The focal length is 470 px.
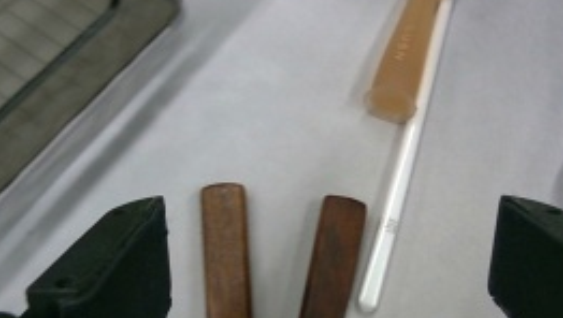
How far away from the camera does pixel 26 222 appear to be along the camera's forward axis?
167 mm

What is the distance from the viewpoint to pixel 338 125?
191mm

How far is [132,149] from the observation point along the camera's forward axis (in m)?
0.181

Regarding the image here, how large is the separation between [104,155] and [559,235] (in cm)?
15.4

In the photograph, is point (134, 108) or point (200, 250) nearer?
point (200, 250)

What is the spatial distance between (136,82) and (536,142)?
167mm

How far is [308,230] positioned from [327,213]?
12 millimetres

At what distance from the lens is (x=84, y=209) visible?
170 mm

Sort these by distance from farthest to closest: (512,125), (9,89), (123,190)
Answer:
(512,125) > (123,190) > (9,89)

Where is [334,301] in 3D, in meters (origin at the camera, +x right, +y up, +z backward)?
(0.017, -0.047, -0.151)

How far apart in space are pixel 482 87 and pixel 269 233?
0.114 meters

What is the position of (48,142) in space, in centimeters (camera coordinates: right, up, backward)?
(-8.7, 0.6, -17.7)

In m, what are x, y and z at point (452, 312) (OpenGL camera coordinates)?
(0.061, -0.055, -0.160)

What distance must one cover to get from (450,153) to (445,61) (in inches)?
1.81

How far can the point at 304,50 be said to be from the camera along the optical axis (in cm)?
20.6

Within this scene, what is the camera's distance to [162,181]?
0.176 metres

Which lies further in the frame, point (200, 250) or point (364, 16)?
point (364, 16)

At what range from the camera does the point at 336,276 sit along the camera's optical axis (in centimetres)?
15.5

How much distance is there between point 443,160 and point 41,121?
0.152 metres

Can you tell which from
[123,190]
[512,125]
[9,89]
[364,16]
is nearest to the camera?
[9,89]

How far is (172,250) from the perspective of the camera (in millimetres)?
166

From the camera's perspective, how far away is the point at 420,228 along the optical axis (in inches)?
6.83
